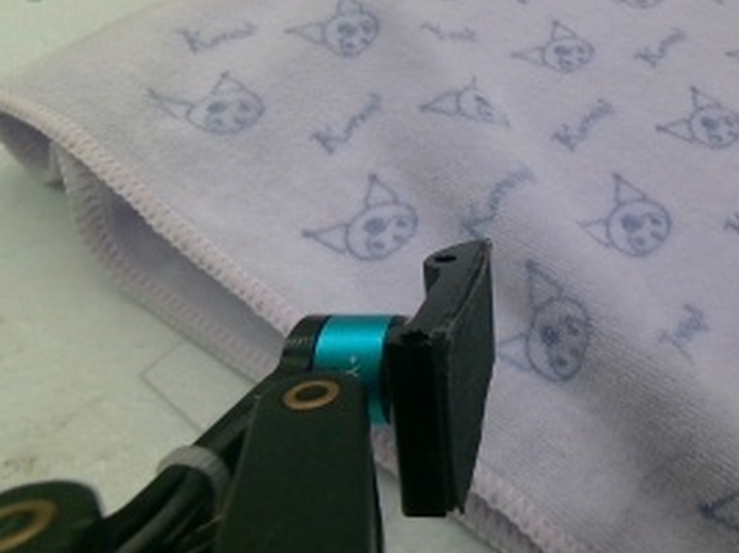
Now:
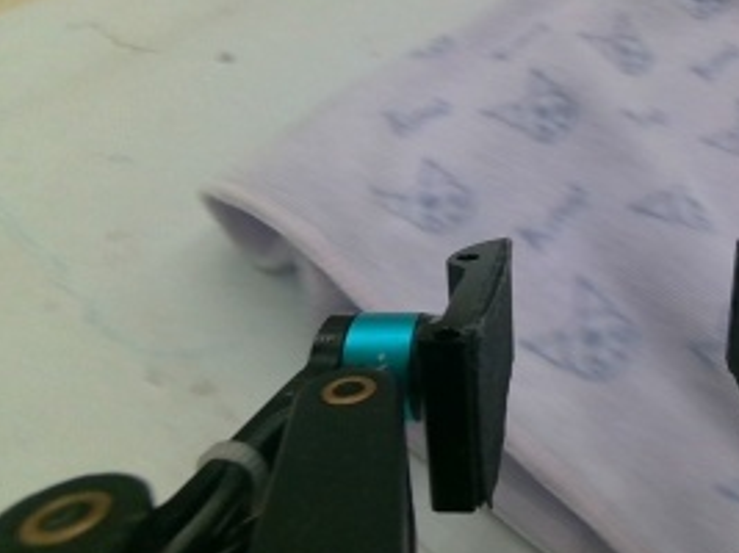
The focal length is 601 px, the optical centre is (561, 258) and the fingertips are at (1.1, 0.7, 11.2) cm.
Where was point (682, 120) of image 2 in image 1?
[495, 38]
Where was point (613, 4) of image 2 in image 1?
out of view
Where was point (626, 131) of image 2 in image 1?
[426, 42]
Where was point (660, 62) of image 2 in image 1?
out of view
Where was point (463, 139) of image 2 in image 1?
[262, 54]
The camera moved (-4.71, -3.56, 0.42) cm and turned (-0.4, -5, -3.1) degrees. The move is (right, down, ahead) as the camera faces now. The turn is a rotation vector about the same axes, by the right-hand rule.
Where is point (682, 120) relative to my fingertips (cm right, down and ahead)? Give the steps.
Same point in image 1: (495, 38)
Lens distortion: small
With the camera's turn undone = (495, 38) rotated by (0.4, 5, 3.1) degrees = (560, 32)
Parallax in x = 560 - 682 = -122 px
Pixels from centre = 560 - 561 = -1 px
Depth = (focal length * move right - pixels from centre * move ahead) / parallax = (601 * (-4.71) - (-1) * 0.42) / (-122) = (-2830.71 - (-0.42)) / (-122) = -2830.29 / (-122) = 23.2 cm
Right of the camera = (x - centre x) * depth / focal length = (682 - 561) * 23.2 / 601 = 4.7 cm
Down from the camera = (y - centre y) * depth / focal length = (120 - 258) * 23.2 / 601 = -5.3 cm
From the fingertips = (right, down, depth) - fingertips = (4.7, -5.3, 23.2) - (1.1, 0.7, 11.2) = (3.6, -6.0, 12.0) cm
Between the fingers? no
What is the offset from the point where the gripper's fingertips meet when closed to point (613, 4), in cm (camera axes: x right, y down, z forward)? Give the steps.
Same point in image 1: out of view, so can't triangulate
Estimated depth ~ 26.9 cm
Right of the camera = (x - centre x) * depth / focal length = (613 - 561) * 26.9 / 601 = 2.3 cm
Down from the camera = (y - centre y) * depth / focal length = (4 - 258) * 26.9 / 601 = -11.4 cm
From the fingertips = (right, down, depth) - fingertips = (2.3, -11.4, 26.9) - (1.1, 0.7, 11.2) = (1.2, -12.1, 15.7) cm
Between the fingers? no
